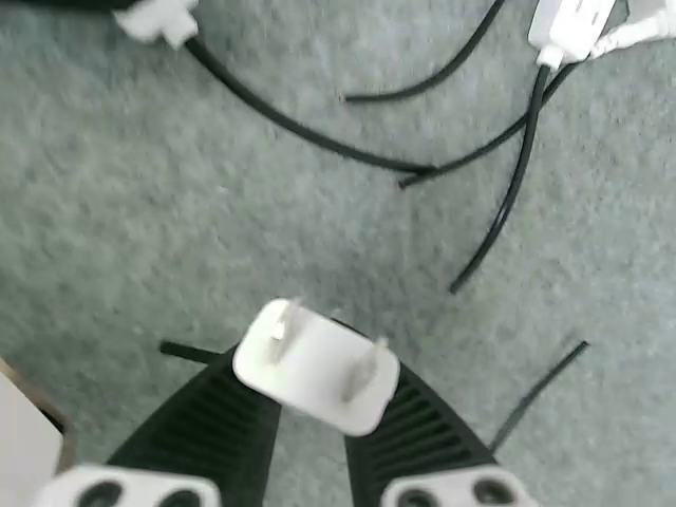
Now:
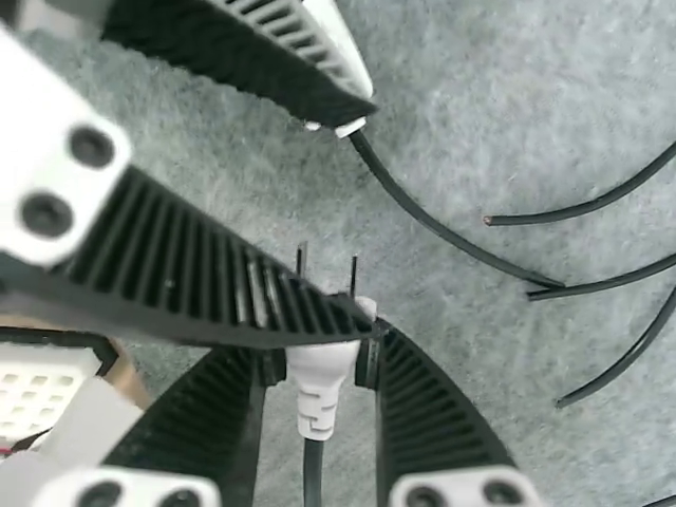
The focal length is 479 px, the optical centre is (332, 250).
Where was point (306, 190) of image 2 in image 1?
[145, 104]
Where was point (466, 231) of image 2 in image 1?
[324, 126]
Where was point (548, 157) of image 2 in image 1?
[382, 40]
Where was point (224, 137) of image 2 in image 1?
[35, 56]
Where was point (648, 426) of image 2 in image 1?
[535, 294]
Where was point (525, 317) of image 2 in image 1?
[402, 206]
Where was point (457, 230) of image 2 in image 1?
[316, 127]
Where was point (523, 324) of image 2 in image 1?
[402, 214]
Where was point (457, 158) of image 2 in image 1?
[296, 52]
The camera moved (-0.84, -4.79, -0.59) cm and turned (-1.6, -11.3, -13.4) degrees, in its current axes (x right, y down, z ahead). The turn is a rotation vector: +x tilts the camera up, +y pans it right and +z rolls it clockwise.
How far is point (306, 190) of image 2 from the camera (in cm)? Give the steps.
In image 1: (145, 104)
Lens distortion: small
Corrected for the turn = (145, 104) rotated by (1.6, 11.3, 13.4) degrees = (283, 69)
Shift in y = 69 - 190 = -121 px
Pixels from centre = 69 - 250 = -181 px
Depth = (focal length · move down - pixels from centre · move ahead) / shift = (479 · (-4.79) - (-181) · (-0.59)) / (-121) = (-2294.41 - 106.79) / (-121) = -2401.2 / (-121) = 19.8 cm
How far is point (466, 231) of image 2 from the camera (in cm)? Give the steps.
In image 1: (324, 126)
Lens distortion: small
Corrected for the turn = (324, 126) rotated by (1.6, 11.3, 13.4) degrees = (451, 122)
Shift in y = 122 - 231 = -109 px
Pixels from centre = 122 - 250 = -128 px
Depth = (focal length · move down - pixels from centre · move ahead) / shift = (479 · (-4.79) - (-128) · (-0.59)) / (-109) = (-2294.41 - 75.52) / (-109) = -2369.93 / (-109) = 21.7 cm
